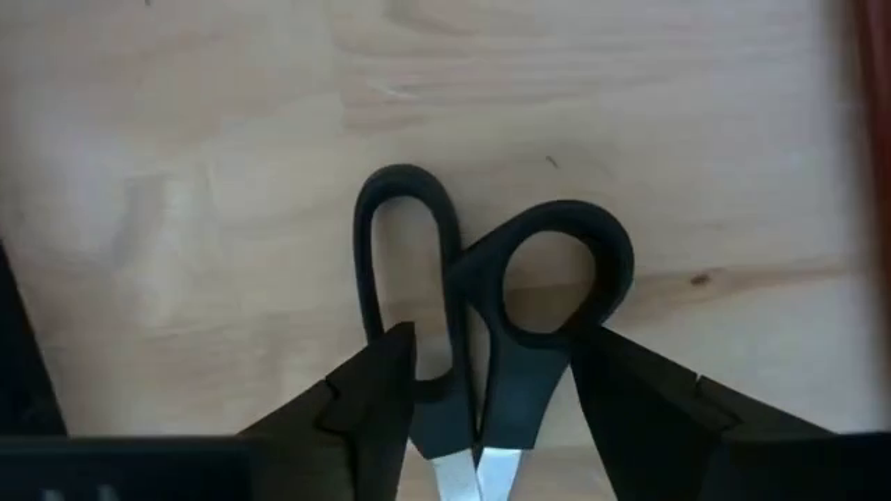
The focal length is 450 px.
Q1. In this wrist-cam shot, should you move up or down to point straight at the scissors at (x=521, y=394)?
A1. down

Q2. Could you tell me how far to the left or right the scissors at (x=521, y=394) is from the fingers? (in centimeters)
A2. right by 1 cm

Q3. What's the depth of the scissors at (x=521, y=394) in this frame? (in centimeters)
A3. around 12 cm

